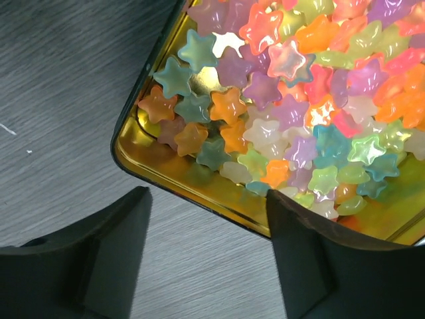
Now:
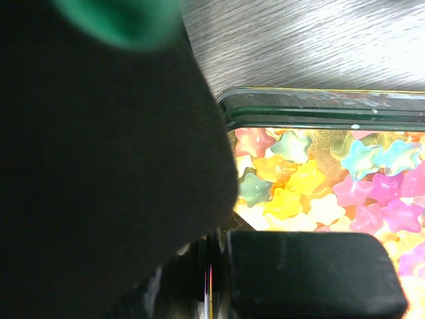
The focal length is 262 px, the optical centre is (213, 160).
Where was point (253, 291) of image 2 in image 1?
on the gripper
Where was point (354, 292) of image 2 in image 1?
on the gripper
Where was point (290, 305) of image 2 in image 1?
on the gripper
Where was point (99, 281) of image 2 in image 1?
on the gripper
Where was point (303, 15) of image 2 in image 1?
out of view
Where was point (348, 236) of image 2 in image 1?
on the gripper
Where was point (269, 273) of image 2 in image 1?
on the gripper
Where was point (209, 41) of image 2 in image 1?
out of view
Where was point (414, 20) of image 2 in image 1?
out of view
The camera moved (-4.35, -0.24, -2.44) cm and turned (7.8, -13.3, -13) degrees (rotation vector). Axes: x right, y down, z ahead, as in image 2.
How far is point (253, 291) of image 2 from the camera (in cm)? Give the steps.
Match in image 1: it moves with the camera, so can't triangulate
Depth by eye ≈ 3.0 cm
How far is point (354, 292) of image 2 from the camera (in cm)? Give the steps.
Match in image 1: it moves with the camera, so can't triangulate
Depth by eye ≈ 3.0 cm
